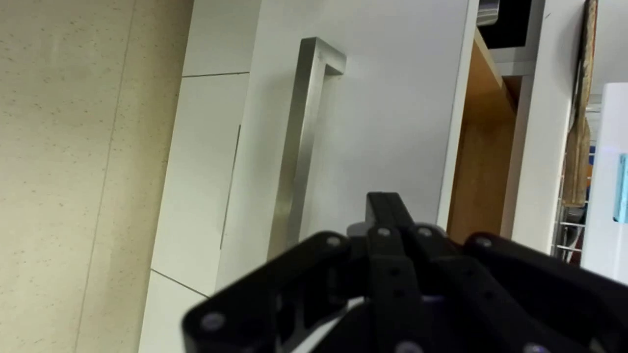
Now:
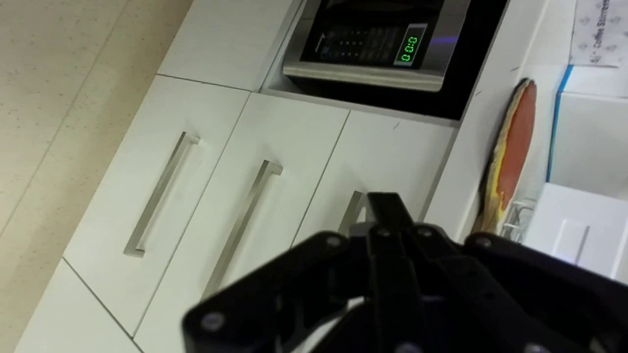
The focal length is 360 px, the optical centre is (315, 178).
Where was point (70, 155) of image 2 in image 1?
[126, 176]
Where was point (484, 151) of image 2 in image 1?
[570, 69]
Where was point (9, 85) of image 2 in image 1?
[55, 124]
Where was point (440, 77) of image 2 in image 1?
[495, 9]
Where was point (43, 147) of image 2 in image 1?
[101, 175]
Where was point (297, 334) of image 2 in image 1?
on the gripper
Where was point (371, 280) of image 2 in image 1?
on the gripper
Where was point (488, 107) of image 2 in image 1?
[562, 27]
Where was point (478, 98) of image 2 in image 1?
[549, 21]
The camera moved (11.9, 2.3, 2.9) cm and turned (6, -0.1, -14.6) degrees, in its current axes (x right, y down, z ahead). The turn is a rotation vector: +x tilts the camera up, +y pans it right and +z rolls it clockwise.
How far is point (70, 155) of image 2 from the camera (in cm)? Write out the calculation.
Same point in image 1: (126, 176)
Lens distortion: small
Corrected for the turn = (126, 176) rotated by (-6, 0.1, 14.6) degrees = (129, 166)
Shift in x = 129 − 70 = 59 px
Pixels from centre = 129 − 315 = -186 px
Depth = (focal length × move right − pixels from centre × move ahead) ÷ shift = (360 × 11.9 − (-186) × 2.9) ÷ 59 = (4284 − (-539.4)) ÷ 59 = 4823.4 ÷ 59 = 81.8 cm
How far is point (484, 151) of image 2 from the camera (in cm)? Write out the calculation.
Same point in image 1: (570, 69)
Lens distortion: small
Corrected for the turn = (570, 69) rotated by (-6, 0.1, 14.6) degrees = (581, 175)
Shift in x = 581 − 484 = 97 px
Pixels from centre = 581 − 315 = 266 px
Depth = (focal length × move right − pixels from centre × move ahead) ÷ shift = (360 × 11.9 − 266 × 2.9) ÷ 97 = (4284 − 771.4) ÷ 97 = 3512.6 ÷ 97 = 36.2 cm
